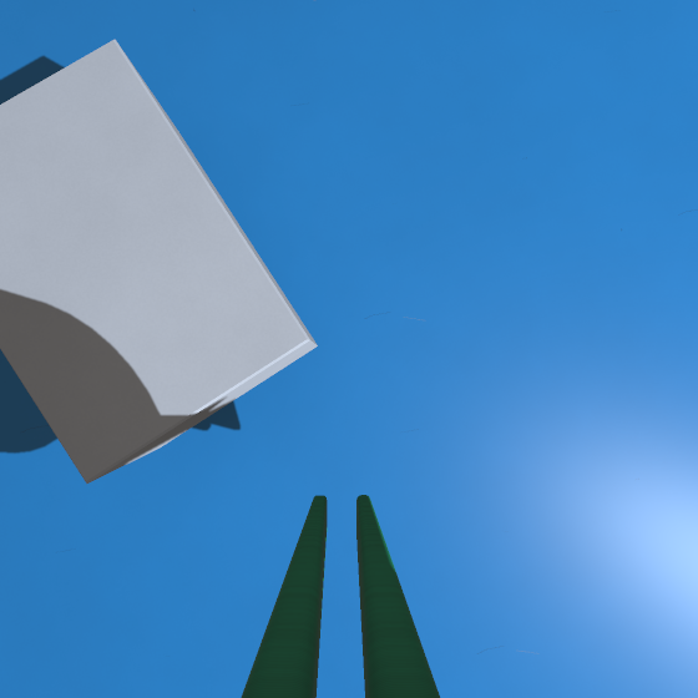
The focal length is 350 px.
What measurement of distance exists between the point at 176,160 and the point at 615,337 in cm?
19.5

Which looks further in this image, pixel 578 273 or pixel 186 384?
pixel 578 273

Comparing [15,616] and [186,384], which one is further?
[15,616]

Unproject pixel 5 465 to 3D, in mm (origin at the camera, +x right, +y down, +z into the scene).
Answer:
(-149, 51, 151)

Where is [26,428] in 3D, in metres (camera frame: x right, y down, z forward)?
(-0.141, 0.035, 0.152)

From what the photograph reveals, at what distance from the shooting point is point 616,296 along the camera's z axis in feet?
0.536

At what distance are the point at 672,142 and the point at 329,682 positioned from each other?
0.296 meters

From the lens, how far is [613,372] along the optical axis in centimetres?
16.2

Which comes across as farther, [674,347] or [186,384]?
[674,347]

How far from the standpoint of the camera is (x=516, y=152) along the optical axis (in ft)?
0.537

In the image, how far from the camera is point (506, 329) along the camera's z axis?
16.1 cm

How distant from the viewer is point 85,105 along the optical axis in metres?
0.110

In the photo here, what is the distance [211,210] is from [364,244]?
71 millimetres

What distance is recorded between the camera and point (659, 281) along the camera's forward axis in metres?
0.164

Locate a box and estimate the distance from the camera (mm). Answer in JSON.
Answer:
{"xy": [125, 269], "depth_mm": 109}

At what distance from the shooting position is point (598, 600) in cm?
15.8

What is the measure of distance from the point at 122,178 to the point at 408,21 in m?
0.152

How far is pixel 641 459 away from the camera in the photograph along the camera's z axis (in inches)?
6.34
